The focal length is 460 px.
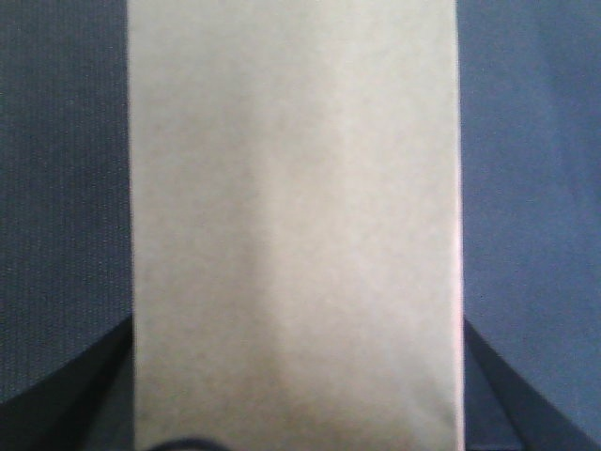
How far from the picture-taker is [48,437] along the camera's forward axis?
6.0 cm

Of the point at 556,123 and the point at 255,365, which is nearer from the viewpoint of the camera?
the point at 255,365

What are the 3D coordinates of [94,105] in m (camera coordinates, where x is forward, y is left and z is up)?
(0.219, 0.093, 0.047)

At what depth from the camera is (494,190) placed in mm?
305

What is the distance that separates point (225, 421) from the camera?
73 mm

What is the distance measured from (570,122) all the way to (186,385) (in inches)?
14.00

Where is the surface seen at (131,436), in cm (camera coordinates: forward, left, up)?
(8.2, 2.8, -4.1)

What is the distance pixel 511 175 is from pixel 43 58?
11.12 inches

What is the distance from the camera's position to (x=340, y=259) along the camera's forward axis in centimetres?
7.5

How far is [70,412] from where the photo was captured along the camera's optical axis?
0.066 meters

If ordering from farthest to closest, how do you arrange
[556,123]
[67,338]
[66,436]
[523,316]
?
[556,123] → [523,316] → [67,338] → [66,436]

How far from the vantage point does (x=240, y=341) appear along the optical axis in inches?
2.92

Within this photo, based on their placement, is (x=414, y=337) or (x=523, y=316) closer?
(x=414, y=337)

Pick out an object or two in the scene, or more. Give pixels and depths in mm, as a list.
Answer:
- package (296, 226): 75 mm

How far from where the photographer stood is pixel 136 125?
77 millimetres

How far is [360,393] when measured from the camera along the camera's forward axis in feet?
0.238

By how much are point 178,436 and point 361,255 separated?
0.132 ft

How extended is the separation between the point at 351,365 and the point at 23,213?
17.9 centimetres
